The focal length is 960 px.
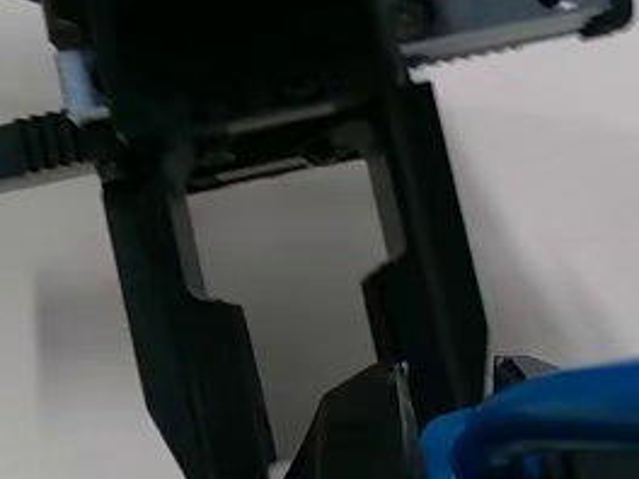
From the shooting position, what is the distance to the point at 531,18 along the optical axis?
0.453ft

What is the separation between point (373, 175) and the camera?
15.0 centimetres

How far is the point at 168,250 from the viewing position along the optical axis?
14.0 cm

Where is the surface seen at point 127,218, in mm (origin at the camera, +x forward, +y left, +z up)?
(140, 28, 3)

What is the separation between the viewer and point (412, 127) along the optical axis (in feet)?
0.45

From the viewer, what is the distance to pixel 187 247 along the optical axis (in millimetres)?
147

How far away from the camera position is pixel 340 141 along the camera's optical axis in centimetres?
14.5

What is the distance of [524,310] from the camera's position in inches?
8.12

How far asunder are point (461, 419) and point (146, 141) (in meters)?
0.07

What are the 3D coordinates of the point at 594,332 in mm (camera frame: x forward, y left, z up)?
(203, -59, -20)

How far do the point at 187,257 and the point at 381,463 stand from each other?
7.8 cm

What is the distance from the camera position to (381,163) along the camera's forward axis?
0.14m

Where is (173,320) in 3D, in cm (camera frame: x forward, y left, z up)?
(13.7, 2.1, -1.2)

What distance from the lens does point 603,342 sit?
0.20 m
